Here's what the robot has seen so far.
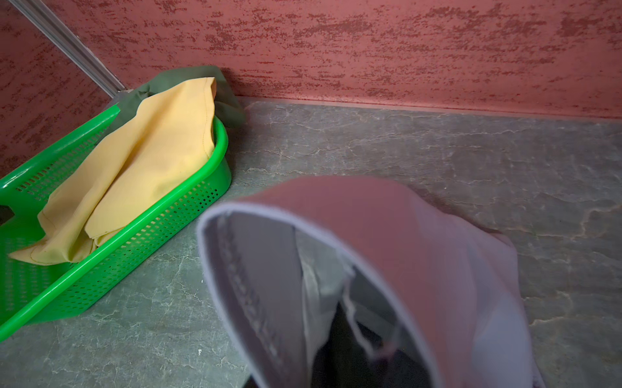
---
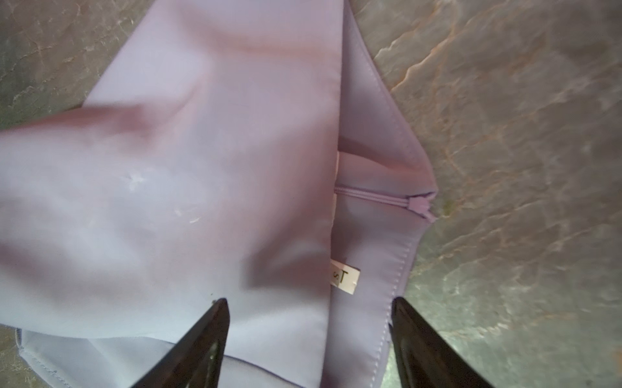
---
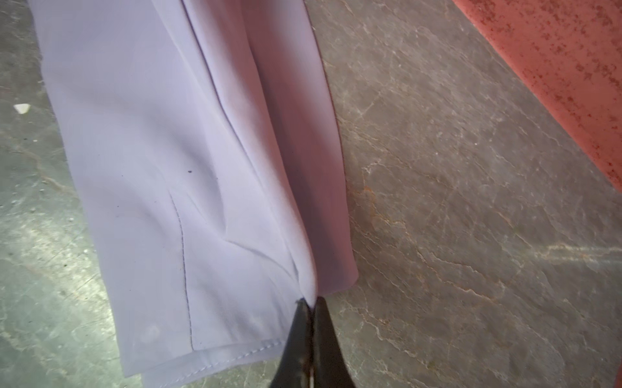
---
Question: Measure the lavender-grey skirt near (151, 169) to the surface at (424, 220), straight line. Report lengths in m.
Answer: 0.258 m

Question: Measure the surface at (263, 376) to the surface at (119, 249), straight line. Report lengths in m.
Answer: 0.145 m

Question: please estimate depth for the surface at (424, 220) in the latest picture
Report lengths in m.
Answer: 0.237 m

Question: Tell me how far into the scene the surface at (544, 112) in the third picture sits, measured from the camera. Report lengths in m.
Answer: 0.315 m

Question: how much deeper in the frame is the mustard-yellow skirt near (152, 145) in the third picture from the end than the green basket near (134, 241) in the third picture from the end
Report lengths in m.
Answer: 0.052 m

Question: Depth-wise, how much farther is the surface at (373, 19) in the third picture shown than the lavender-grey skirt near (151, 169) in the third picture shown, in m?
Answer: 0.113 m

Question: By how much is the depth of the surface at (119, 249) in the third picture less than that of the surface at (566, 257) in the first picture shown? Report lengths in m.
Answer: 0.090 m

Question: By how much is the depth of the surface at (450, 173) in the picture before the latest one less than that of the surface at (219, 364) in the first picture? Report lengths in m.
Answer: 0.135 m

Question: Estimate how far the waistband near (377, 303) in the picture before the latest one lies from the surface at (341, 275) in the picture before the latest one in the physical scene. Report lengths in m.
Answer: 0.026 m

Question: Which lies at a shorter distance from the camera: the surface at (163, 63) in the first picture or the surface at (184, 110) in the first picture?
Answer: the surface at (184, 110) in the first picture

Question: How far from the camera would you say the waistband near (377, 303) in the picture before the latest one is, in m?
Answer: 0.136 m

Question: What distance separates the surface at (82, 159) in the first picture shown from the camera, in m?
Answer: 0.388 m

